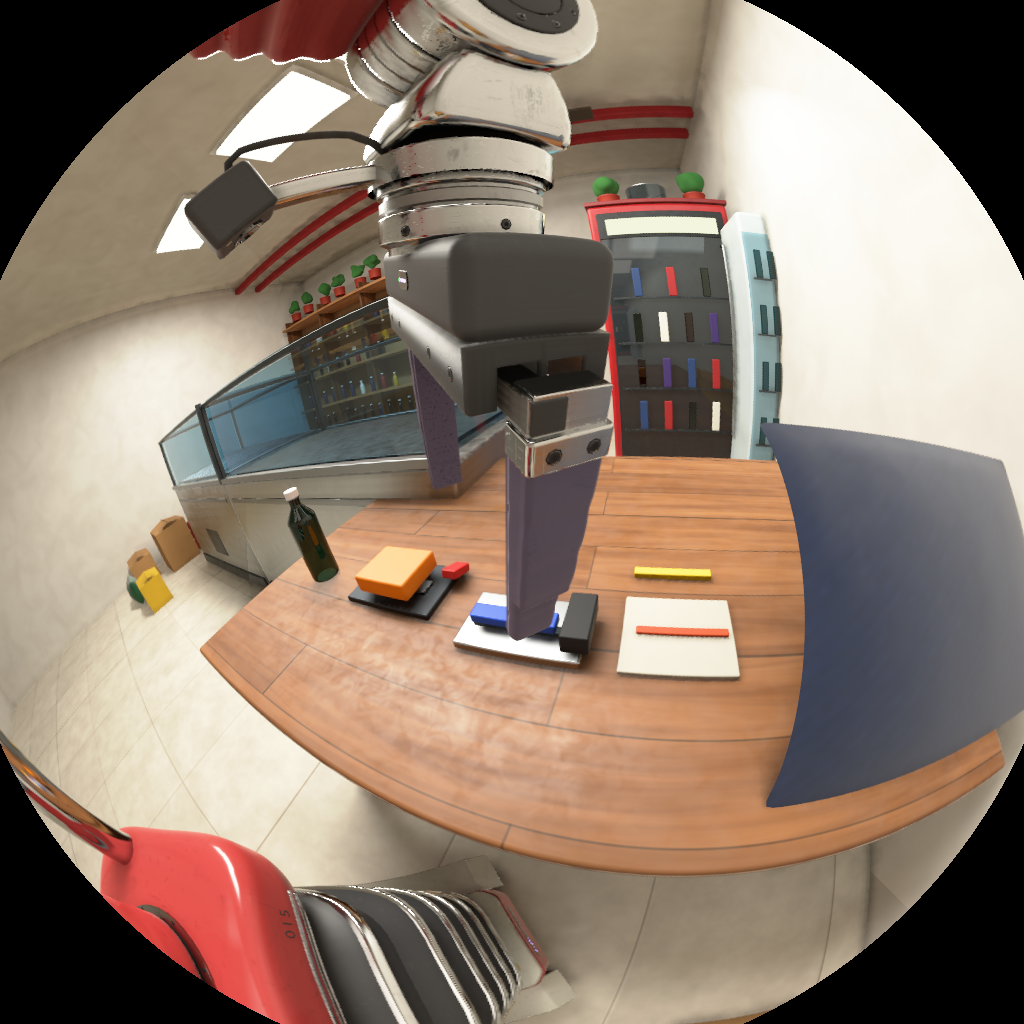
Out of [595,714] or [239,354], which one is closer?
[595,714]

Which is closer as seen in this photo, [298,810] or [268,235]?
[298,810]

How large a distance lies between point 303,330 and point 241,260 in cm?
202.8

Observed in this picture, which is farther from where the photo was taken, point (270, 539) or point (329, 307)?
point (329, 307)

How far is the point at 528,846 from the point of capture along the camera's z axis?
0.21m

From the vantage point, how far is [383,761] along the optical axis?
31.3cm

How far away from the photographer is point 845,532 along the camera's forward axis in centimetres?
26.1

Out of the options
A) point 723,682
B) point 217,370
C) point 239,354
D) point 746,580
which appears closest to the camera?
point 723,682

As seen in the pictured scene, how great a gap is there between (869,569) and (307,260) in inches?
249.07

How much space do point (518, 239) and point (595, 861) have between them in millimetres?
418

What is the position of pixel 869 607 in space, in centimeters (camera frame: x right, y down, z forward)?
(39.7, 10.6, 21.3)

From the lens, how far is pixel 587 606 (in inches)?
17.78

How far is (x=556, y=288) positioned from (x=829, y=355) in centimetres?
176.0

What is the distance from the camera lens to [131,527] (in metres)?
2.31

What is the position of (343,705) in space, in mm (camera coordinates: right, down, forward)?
(-243, 279, 391)

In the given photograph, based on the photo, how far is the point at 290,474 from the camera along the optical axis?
1200 mm

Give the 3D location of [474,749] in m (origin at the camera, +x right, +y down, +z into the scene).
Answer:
(-0.044, 0.278, 0.327)

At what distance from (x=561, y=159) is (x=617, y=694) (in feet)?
14.85

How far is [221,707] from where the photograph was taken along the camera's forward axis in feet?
3.48

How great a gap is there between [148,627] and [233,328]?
4.41m

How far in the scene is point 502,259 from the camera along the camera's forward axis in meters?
0.06

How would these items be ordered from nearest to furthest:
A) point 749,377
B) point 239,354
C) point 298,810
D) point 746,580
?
point 746,580
point 298,810
point 749,377
point 239,354

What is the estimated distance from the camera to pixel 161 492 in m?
2.75
